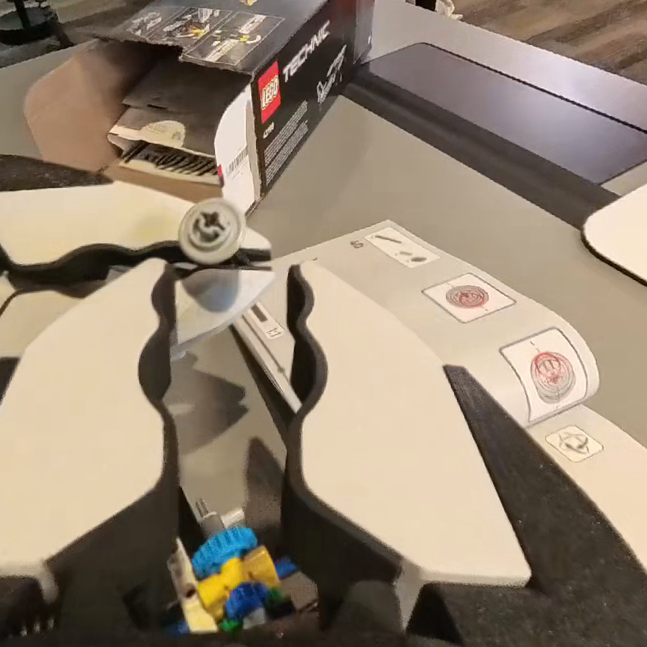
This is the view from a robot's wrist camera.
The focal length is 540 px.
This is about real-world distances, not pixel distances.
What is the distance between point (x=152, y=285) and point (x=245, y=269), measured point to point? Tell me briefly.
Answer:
From point (x=152, y=285) to point (x=245, y=269) it is 5.7 centimeters.
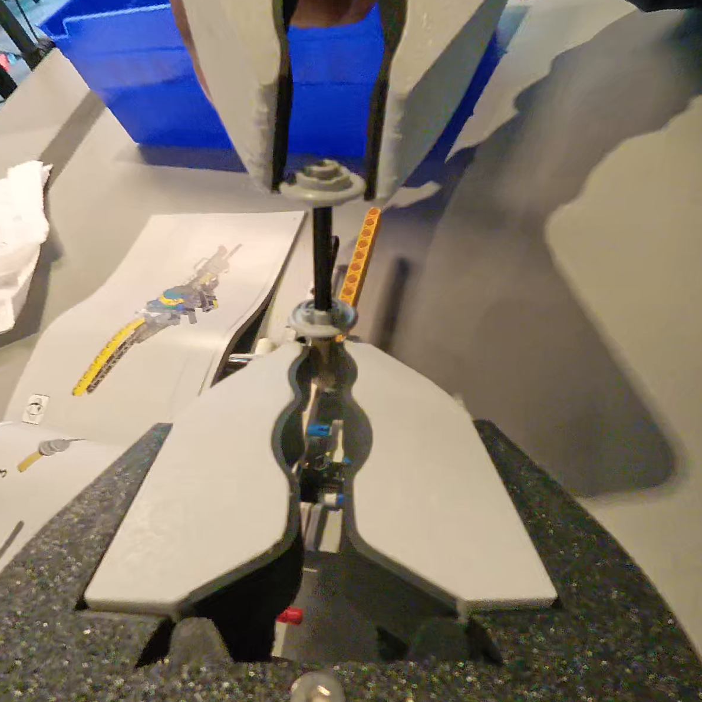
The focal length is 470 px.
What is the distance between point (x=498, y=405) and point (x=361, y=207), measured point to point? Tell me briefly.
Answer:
From point (x=498, y=405) to point (x=361, y=207) it is 16.2 centimeters.
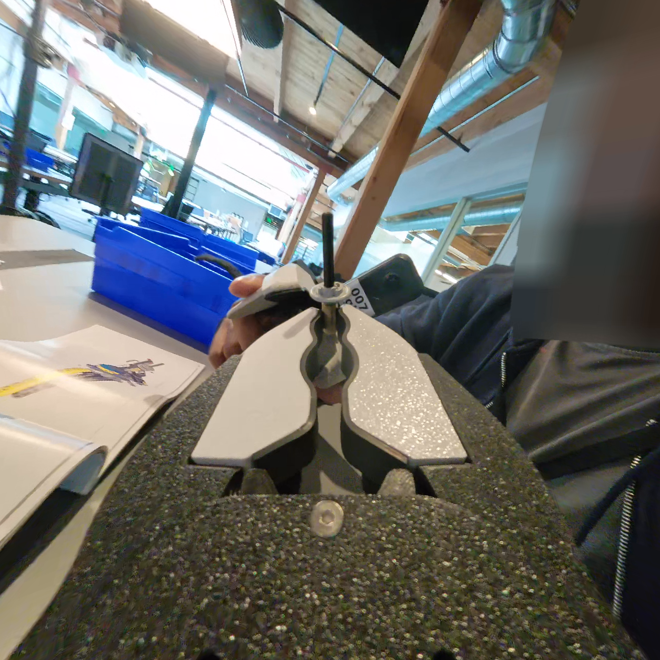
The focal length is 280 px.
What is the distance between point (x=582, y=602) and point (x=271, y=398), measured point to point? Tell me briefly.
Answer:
From point (x=582, y=602) to point (x=271, y=398) it is 7.0 centimeters.
